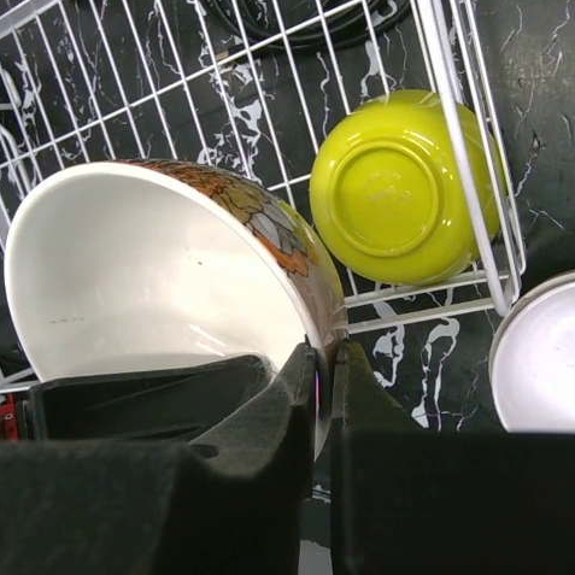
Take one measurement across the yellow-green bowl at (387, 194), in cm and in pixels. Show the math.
Physical span ≈ 9.5 cm
Opposite edges: (363, 105), (408, 283)
Span in pixels = √((408 - 363)² + (283 - 105)²) = 184 px
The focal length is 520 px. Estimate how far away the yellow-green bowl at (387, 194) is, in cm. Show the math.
Distance = focal length · physical span / span in pixels = 520 · 9.5 / 184 = 26.8 cm
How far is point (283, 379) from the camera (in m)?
0.11
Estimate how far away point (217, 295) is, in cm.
19.3
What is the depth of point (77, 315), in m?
0.18
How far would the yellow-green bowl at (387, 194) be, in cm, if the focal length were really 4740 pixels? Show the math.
Distance = focal length · physical span / span in pixels = 4740 · 9.5 / 184 = 244.7 cm
